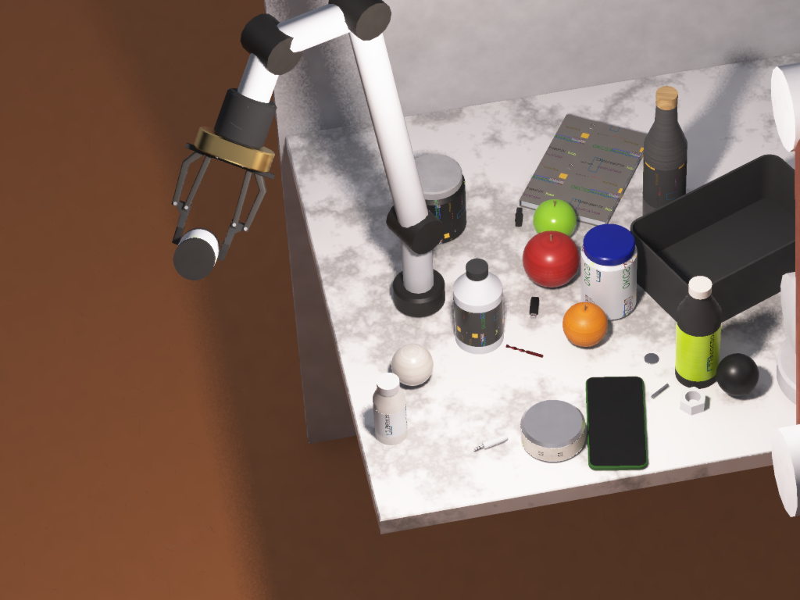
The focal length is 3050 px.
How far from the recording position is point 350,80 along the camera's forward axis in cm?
439.2

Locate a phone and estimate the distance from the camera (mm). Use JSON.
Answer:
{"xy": [616, 423], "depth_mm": 4017}

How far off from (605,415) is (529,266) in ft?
0.86

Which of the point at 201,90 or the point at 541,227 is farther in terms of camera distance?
the point at 201,90

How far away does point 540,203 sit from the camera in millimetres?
4303

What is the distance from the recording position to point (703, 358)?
4.02 m

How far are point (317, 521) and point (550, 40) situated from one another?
90.2cm

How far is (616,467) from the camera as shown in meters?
3.97

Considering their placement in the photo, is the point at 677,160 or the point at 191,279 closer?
the point at 191,279

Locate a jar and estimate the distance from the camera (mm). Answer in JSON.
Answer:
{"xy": [609, 269], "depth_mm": 4083}

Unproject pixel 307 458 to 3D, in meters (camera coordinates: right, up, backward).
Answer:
(-0.149, -0.256, -4.909)

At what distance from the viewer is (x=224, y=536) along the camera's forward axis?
15.763 ft

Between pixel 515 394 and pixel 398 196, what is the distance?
1.016 feet

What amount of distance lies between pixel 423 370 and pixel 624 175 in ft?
1.59

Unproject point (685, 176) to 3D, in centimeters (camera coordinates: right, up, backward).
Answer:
(39.6, 17.1, -422.7)

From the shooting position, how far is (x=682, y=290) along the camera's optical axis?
409.3cm

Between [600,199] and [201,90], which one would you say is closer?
[600,199]

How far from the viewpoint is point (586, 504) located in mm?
4818

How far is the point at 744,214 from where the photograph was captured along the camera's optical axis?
14.057 feet
